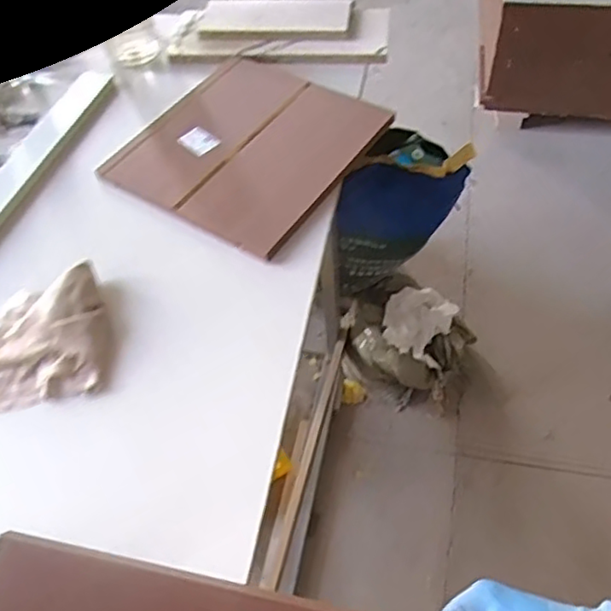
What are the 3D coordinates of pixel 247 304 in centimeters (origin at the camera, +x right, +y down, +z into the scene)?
(-7.9, -0.2, 83.4)

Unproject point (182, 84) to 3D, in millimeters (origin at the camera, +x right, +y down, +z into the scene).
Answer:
(-226, -405, 1135)

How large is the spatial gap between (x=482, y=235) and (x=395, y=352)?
69.5 centimetres

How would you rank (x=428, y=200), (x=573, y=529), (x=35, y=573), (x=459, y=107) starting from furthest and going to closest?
(x=459, y=107) > (x=573, y=529) > (x=428, y=200) > (x=35, y=573)

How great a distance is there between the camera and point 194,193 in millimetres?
934

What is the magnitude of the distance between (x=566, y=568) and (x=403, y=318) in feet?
2.147

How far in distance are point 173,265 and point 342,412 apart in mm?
835

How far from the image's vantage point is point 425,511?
4.644 feet

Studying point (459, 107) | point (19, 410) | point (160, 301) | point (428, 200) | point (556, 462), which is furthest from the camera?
point (459, 107)

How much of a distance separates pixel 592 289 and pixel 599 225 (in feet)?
0.683

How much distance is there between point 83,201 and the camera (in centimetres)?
97.7

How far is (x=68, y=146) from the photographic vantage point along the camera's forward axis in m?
1.078

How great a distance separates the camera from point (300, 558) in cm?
133.7

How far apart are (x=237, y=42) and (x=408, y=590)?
1181 mm

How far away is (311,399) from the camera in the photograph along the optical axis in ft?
5.211

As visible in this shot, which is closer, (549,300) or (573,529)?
(573,529)

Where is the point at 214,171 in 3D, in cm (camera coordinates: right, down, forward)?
(-14.1, -20.9, 95.9)

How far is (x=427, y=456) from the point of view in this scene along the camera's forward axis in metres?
1.494

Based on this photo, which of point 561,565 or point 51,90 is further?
point 561,565

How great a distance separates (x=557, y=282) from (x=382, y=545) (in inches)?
38.76

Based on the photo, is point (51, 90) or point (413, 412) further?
point (413, 412)

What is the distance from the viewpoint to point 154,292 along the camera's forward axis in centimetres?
85.8

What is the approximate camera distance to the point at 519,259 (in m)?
1.928
